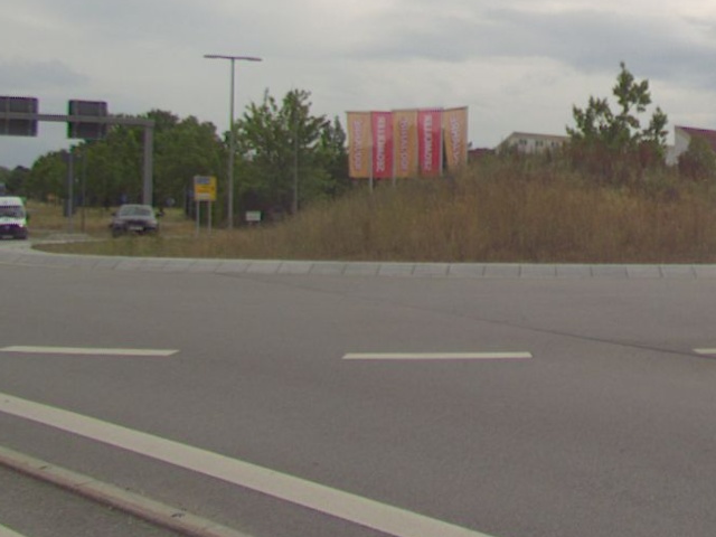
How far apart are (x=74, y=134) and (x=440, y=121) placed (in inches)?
803

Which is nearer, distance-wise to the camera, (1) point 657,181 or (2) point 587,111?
(1) point 657,181

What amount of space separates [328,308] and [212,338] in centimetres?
247

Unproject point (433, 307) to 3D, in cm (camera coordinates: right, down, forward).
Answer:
(89, 44, 1315)

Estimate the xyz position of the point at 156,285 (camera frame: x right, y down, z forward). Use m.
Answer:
(-2.69, 0.21, 16.72)

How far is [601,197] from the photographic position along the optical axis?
77.1 feet

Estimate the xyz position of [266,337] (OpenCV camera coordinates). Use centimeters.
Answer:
(-80, 62, 1115)

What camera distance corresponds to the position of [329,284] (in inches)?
637

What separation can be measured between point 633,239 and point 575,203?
138cm

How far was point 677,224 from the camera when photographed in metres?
21.6

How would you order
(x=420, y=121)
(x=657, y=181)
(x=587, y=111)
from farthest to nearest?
(x=420, y=121) → (x=587, y=111) → (x=657, y=181)

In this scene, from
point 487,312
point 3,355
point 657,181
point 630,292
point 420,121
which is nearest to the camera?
point 3,355

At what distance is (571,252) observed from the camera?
20760mm

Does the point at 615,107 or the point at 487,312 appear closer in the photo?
the point at 487,312

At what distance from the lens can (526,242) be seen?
2111 cm

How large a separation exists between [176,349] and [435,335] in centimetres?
234

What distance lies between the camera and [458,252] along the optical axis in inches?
830

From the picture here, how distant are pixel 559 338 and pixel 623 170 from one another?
1423 centimetres

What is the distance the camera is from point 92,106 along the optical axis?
223 feet

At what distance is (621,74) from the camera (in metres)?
59.3

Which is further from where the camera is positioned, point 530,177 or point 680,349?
point 530,177

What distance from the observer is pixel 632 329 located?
11.0 metres

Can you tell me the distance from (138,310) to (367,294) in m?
2.75
